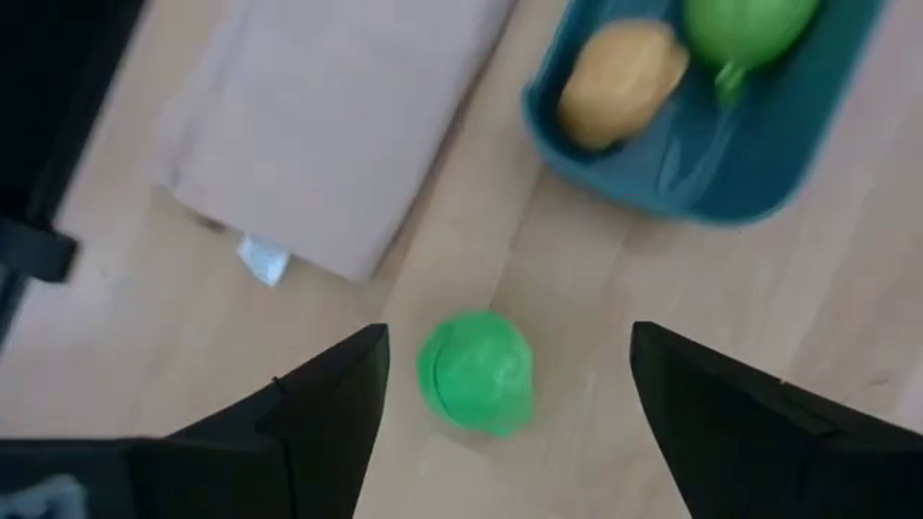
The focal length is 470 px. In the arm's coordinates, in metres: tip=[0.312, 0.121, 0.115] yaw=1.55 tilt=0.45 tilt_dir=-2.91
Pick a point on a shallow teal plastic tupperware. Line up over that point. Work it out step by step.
Shallow teal plastic tupperware: pixel (713, 167)
Spot straight below the gripper: (512, 320)
Gap right in the image ~ 0.091 m
Gap up in the image ~ 0.068 m
Image right, in the arm's axes = (cos(yaw), sin(yaw)) = (cos(1.55), sin(1.55)) = (0.021, 1.000)
Image up, in the arm's axes = (-sin(yaw), cos(yaw)) = (-1.000, 0.021)
Move = gap right * image right + gap up * image up = 0.091 * (0.021, 1.000) + 0.068 * (-1.000, 0.021) = (-0.066, 0.092) m
Goal = tip + move = (0.312, 0.121) + (-0.066, 0.092) = (0.246, 0.213) m
Distance to move = sqrt((-0.066)**2 + 0.092**2) = 0.113 m
Lined up to begin with (within 0.02 m)? 0.113 >= 0.02, so no
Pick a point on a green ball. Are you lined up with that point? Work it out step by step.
Green ball: pixel (476, 353)
Spot straight below the gripper: (512, 320)
Gap right in the image ~ -0.013 m
Gap up in the image ~ -0.012 m
Image right, in the arm's axes = (cos(yaw), sin(yaw)) = (cos(1.55), sin(1.55)) = (0.021, 1.000)
Image up, in the arm's axes = (-sin(yaw), cos(yaw)) = (-1.000, 0.021)
Move = gap right * image right + gap up * image up = -0.013 * (0.021, 1.000) + (-0.012) * (-1.000, 0.021) = (0.012, -0.013) m
Goal = tip + move = (0.312, 0.121) + (0.012, -0.013) = (0.324, 0.108) m
Distance to move = sqrt(0.012**2 + (-0.013)**2) = 0.018 m
Lined up (within 0.02 m)? 0.018 < 0.02, so yes
